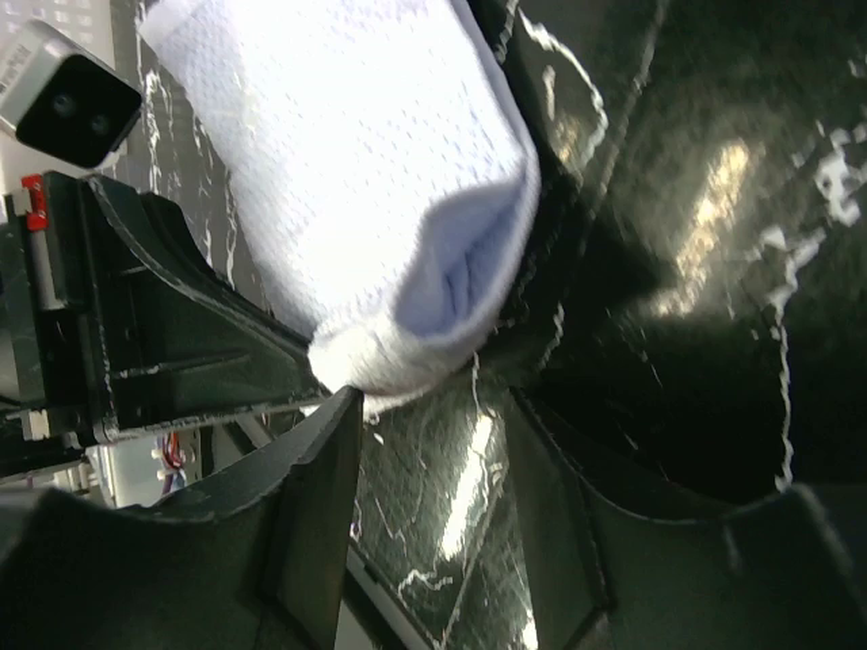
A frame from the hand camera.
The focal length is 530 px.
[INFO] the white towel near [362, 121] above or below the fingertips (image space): above
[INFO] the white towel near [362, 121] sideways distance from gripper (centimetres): 2.2 to the left
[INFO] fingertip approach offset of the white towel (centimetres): 7.5
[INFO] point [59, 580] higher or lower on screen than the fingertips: lower
